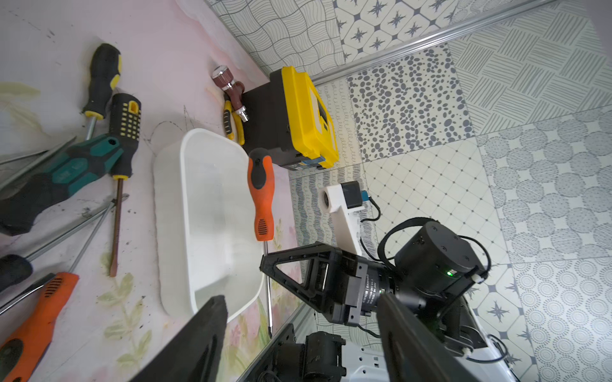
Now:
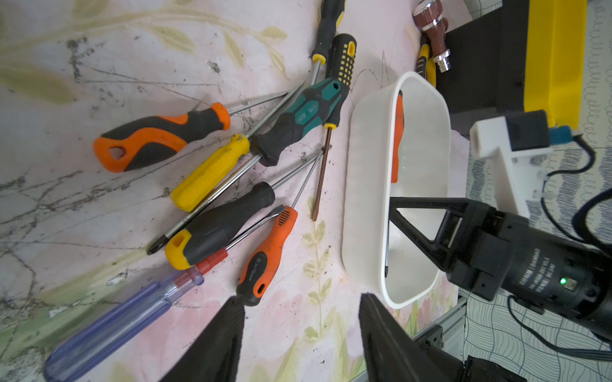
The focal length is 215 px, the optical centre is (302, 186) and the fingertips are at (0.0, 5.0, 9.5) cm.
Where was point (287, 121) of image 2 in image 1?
[41, 182]
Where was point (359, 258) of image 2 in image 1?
[176, 297]
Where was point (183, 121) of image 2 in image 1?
out of view
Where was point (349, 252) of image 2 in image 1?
[167, 295]
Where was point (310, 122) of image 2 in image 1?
[79, 179]
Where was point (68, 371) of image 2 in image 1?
out of view
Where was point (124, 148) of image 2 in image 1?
out of view
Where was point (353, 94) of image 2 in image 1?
[154, 144]
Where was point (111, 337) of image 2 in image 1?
out of view
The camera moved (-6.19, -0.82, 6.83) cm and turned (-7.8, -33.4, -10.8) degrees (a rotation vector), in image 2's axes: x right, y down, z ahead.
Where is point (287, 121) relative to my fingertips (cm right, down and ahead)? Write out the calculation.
In image 1: (41, 182)
Lens distortion: small
With the camera's turn undone = (41, 182) rotated by (7.8, 33.4, 10.8) degrees = (239, 134)
Parallax in x = 239 − 287 = -48 px
Pixels from centre = 239 − 302 = -63 px
Depth = (focal length × move right − pixels from centre × move ahead) ÷ parallax = (215 × (-6.19) − (-63) × 6.83) ÷ (-48) = (-1330.85 − (-430.29)) ÷ (-48) = -900.56 ÷ (-48) = 18.8 cm
Right of the camera ≈ -1.2 cm
Down from the camera ≈ -5.3 cm
From the fingertips = (right, down, depth) − fingertips = (-1.2, -5.3, 18.8) − (0.0, 5.0, 9.5) = (-1.2, -10.3, 9.3) cm
Is that point where the fingertips would close? no
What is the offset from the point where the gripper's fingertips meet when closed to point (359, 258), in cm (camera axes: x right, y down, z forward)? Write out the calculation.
In image 1: (176, 297)
Lens distortion: small
With the camera's turn undone = (176, 297) rotated by (7.8, 33.4, 10.8) degrees = (303, 239)
Parallax in x = 303 − 359 = -56 px
Pixels from centre = 303 − 302 = 1 px
Depth = (focal length × move right − pixels from centre × move ahead) ÷ parallax = (215 × (-6.19) − 1 × 6.83) ÷ (-56) = (-1330.85 − 6.83) ÷ (-56) = -1337.68 ÷ (-56) = 23.9 cm
Right of the camera ≈ 6.4 cm
Down from the camera ≈ 7.5 cm
From the fingertips = (right, down, depth) − fingertips = (6.4, 7.5, 23.9) − (0.0, 5.0, 9.5) = (6.4, 2.5, 14.4) cm
Is that point where the fingertips would close? no
